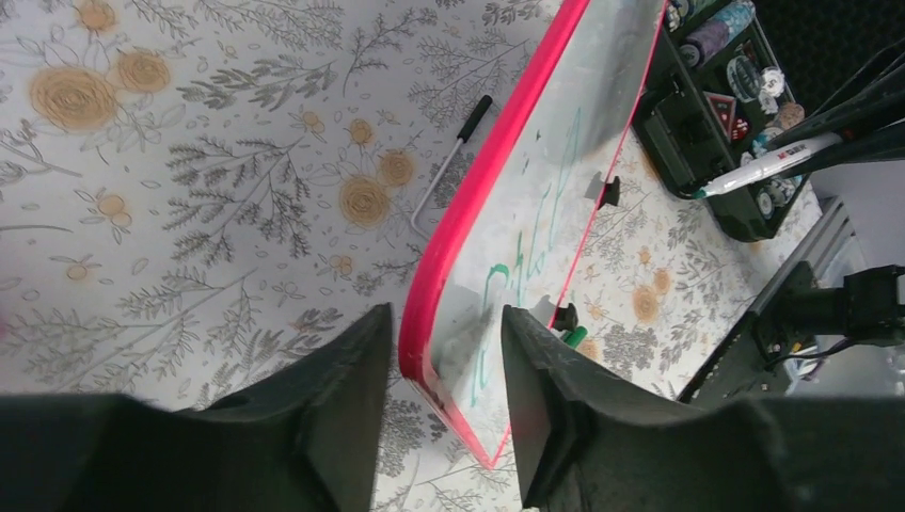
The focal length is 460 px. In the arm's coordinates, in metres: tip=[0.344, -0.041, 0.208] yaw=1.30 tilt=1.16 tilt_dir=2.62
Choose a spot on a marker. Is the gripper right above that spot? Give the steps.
Marker: pixel (790, 155)
Spot straight below the gripper: (312, 341)
Error right in the picture ≈ 0.165 m
Error up in the picture ≈ 0.082 m
Picture right, in the arm's axes = (cos(yaw), sin(yaw)) = (cos(1.30), sin(1.30)) = (0.267, 0.964)
Picture up, in the arm's axes = (-sin(yaw), cos(yaw)) = (-0.964, 0.267)
Move = error right × picture right + error up × picture up = 0.165 × (0.267, 0.964) + 0.082 × (-0.964, 0.267) = (-0.035, 0.181) m
New position = tip + move = (0.344, -0.041) + (-0.035, 0.181) = (0.309, 0.140) m
Length of the move = √((-0.035)² + 0.181²) = 0.184 m
Lined up (within 0.02 m)? 0.184 ≥ 0.02, so no
